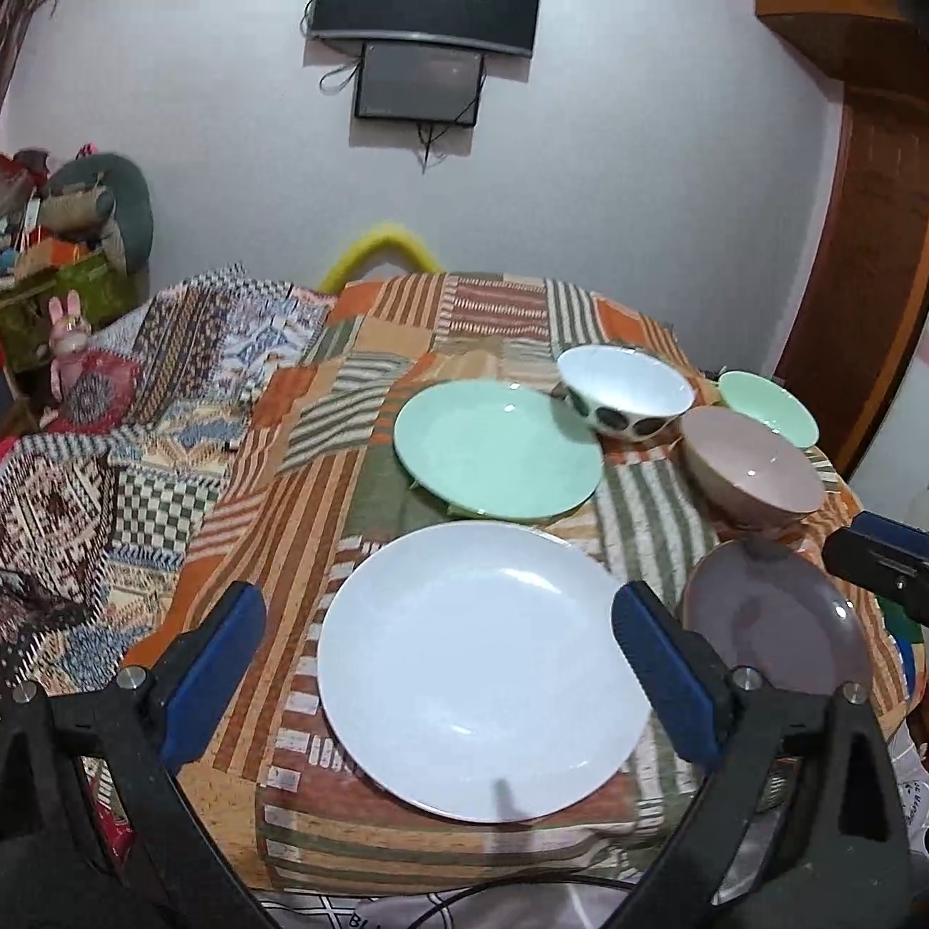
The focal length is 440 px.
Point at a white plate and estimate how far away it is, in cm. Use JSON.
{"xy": [481, 688], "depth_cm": 22.3}
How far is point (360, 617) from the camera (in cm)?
24.4
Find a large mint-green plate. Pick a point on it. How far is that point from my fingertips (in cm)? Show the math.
Where the fingertips would meet: pixel (440, 576), depth ≈ 13.1 cm
Large mint-green plate: pixel (497, 449), depth ≈ 39.0 cm
Forward = object depth - fingertip depth = 39.0 - 13.1 = 25.9 cm
Right of the fingertips ≈ 5.0 cm
Down from the fingertips ≈ -4.6 cm
Total distance = sqrt(forward^2 + right^2 + down^2) = sqrt(25.9^2 + 5.0^2 + (-4.6)^2) = 26.8 cm
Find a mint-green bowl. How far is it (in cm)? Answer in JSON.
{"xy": [751, 394], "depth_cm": 45.2}
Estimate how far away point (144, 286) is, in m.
1.279
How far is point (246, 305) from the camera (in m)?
0.788
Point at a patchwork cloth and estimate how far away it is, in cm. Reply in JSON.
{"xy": [318, 492], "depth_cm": 36.0}
